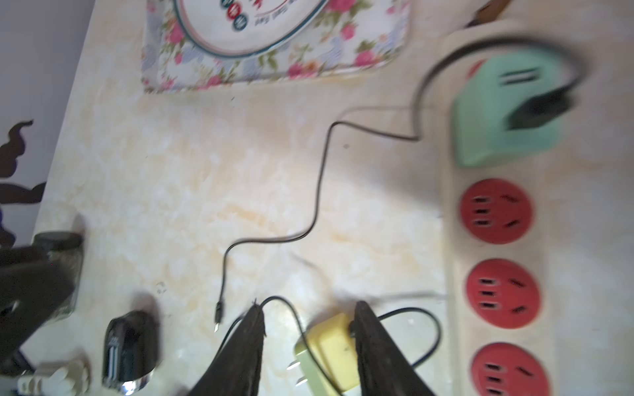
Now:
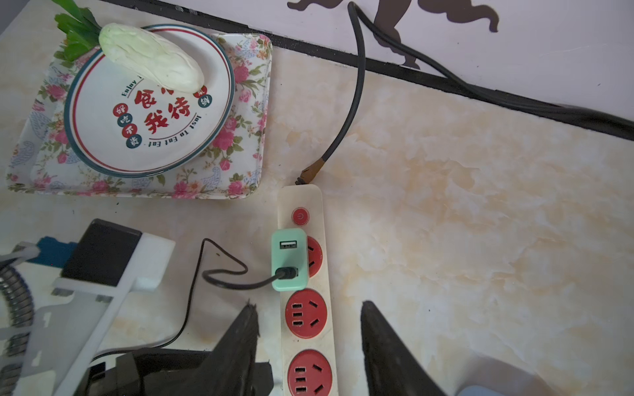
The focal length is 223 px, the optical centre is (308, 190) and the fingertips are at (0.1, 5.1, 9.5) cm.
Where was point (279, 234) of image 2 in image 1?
[497, 62]
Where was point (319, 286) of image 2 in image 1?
[519, 175]
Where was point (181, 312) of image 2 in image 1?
[309, 208]
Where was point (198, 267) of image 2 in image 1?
[324, 162]
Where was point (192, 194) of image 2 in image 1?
[312, 73]
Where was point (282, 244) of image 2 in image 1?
[504, 80]
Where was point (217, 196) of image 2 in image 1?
[343, 70]
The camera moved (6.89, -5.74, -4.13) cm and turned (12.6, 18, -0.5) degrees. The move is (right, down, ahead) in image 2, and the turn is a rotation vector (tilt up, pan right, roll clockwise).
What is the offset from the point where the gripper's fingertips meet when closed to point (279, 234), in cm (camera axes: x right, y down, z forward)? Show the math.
Match in image 1: (497, 62)
Lens distortion: small
Corrected for the turn = (497, 62) rotated by (-12.6, -18, 0.5) degrees = (390, 137)
Shift in x = 390 - 279 = 111 px
Pixels from centre = 390 - 308 = 82 px
Depth = (focal length * move right - pixels from centre * move ahead) / shift = (223 * 6.89 - 82 * (-4.13)) / 111 = (1536.47 - (-338.66)) / 111 = 1875.13 / 111 = 16.9 cm
Right of the camera ~ -2.2 cm
Down from the camera ~ 3.1 cm
From the fingertips = (right, down, depth) - fingertips = (-2.2, 3.1, 16.9) - (0.1, 5.1, 9.5) = (-2.3, -2.0, 7.4) cm
Would closing now pinch that exact spot? no
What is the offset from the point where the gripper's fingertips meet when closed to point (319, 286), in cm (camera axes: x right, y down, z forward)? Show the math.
Match in image 1: (519, 175)
Lens distortion: small
Corrected for the turn = (519, 175) rotated by (-12.6, -18, 0.5) degrees = (415, 224)
Shift in x = 415 - 319 = 96 px
Pixels from centre = 415 - 308 = 107 px
Depth = (focal length * move right - pixels from centre * move ahead) / shift = (223 * 6.89 - 107 * (-4.13)) / 96 = (1536.47 - (-441.91)) / 96 = 1978.38 / 96 = 20.6 cm
Right of the camera ~ 1.0 cm
Down from the camera ~ 8.3 cm
From the fingertips = (right, down, depth) - fingertips = (1.0, 8.3, 20.6) - (0.1, 5.1, 9.5) = (0.9, 3.2, 11.1) cm
Would closing now pinch that exact spot? no
